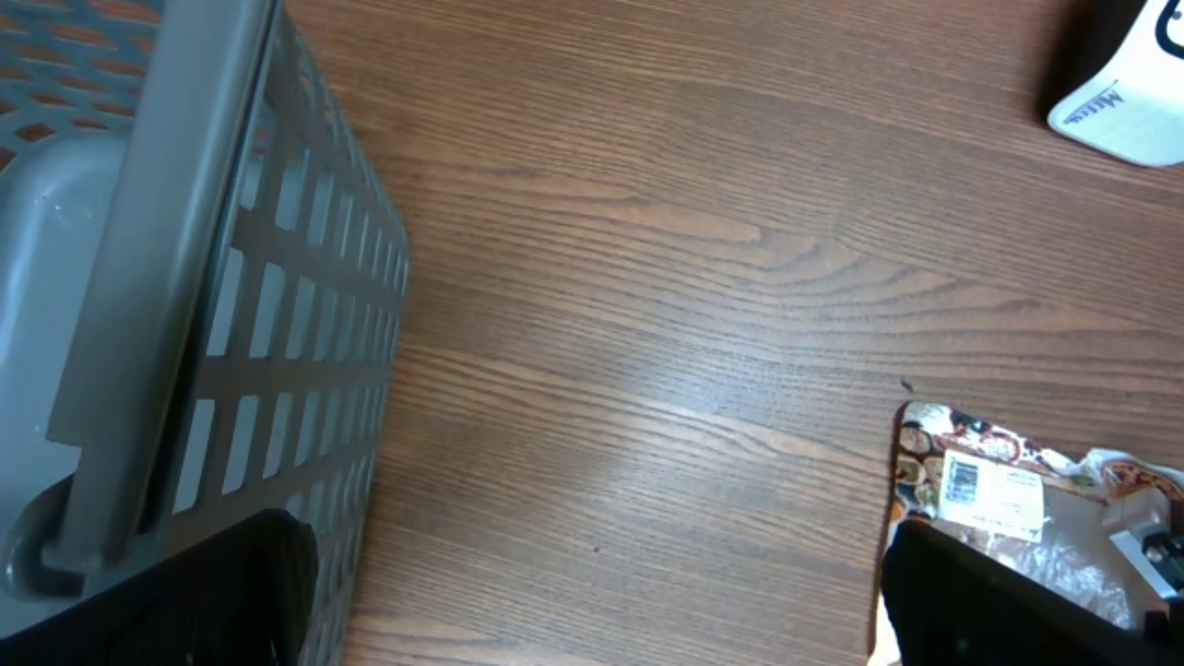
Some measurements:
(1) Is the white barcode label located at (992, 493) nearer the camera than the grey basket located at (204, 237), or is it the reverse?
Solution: the grey basket
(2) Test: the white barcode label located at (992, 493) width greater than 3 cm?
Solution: yes
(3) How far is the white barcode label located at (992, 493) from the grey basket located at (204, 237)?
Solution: 0.430 m
